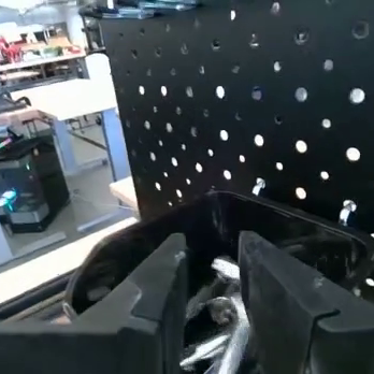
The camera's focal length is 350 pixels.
Is the small black bin at (x=287, y=232) beyond where the jaws end up after a 4.6in advance along their pointing direction? Return JSON.
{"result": false}
Is the small black bin at (x=287, y=232) located at the right of the gripper, in this picture? Return JSON.
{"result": true}
